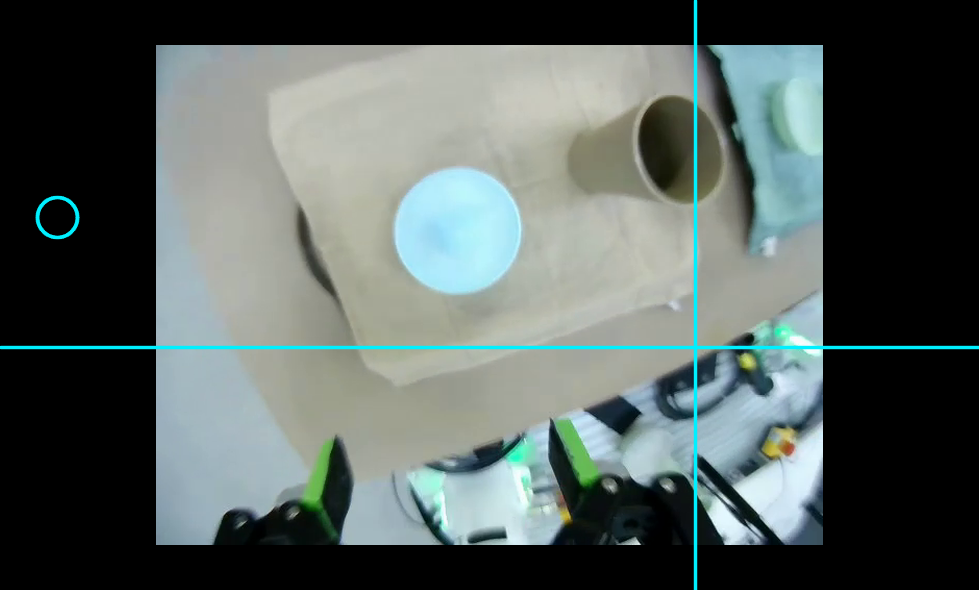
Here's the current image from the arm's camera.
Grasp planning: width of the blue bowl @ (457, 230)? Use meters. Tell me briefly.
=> About 0.117 metres.
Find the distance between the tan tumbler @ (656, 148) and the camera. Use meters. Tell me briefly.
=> Roughly 0.300 metres from the viewpoint.
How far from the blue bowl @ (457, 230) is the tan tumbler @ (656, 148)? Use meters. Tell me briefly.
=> That's roughly 0.202 metres.
